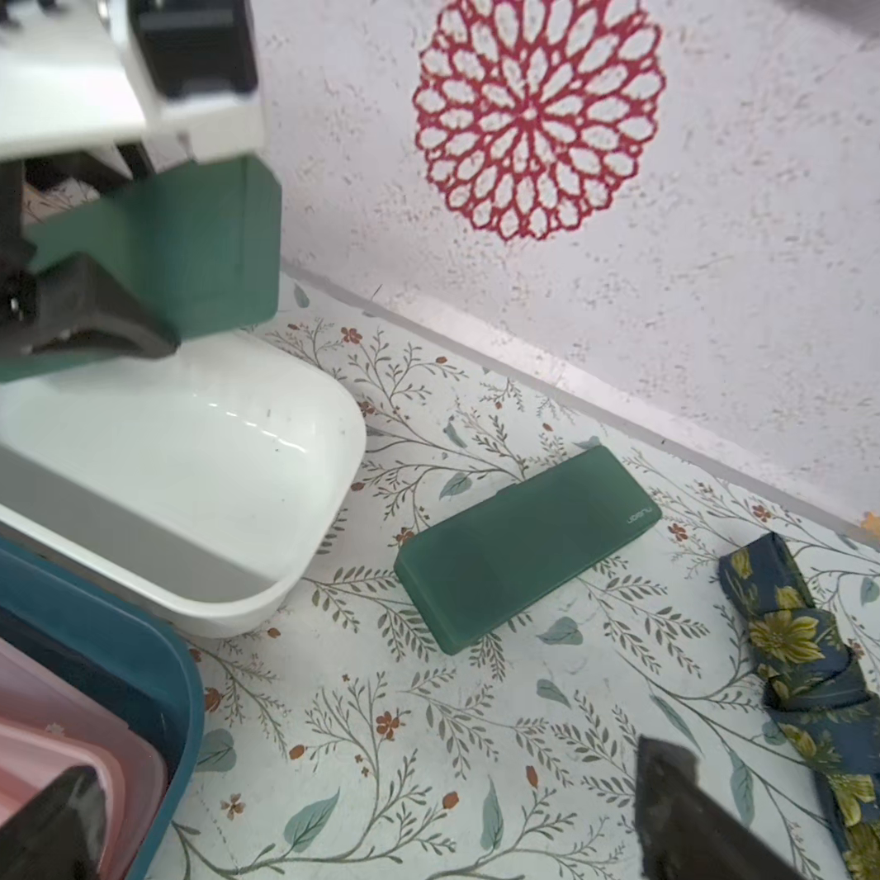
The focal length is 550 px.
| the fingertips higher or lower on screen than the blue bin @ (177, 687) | Lower. |
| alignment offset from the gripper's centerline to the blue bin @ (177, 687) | Left by 8.8 cm and down by 9.8 cm. |
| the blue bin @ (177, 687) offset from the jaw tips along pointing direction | 12.1 cm. |
